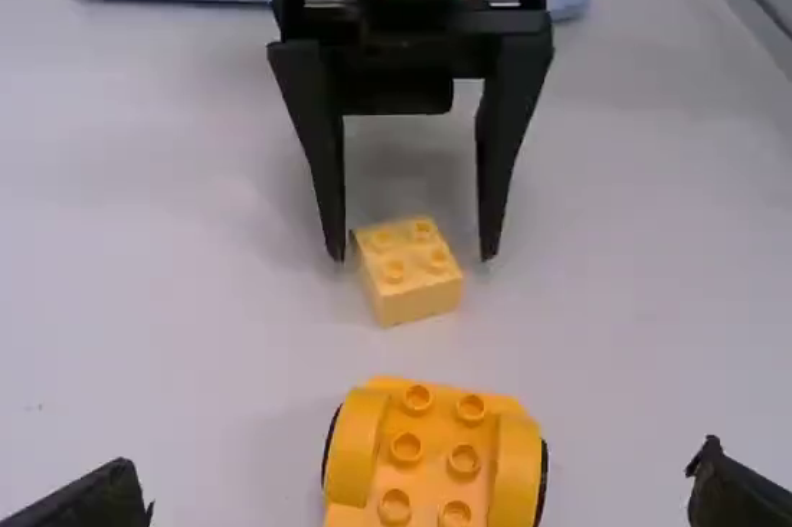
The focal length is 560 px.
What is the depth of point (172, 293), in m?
0.22
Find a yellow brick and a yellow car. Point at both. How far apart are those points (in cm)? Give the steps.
Yellow brick: at (411, 274), depth ≈ 20.8 cm
Yellow car: at (434, 475), depth ≈ 15.2 cm
Offset across the image ≈ 5.6 cm
Depth offset = 20.8 − 15.2 = 5.6 cm
Total distance = √(offset across the image² + depth offset²) = √(5.6² + 5.6²) = 7.9 cm
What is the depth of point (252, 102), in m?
0.31
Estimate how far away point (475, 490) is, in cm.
14.9
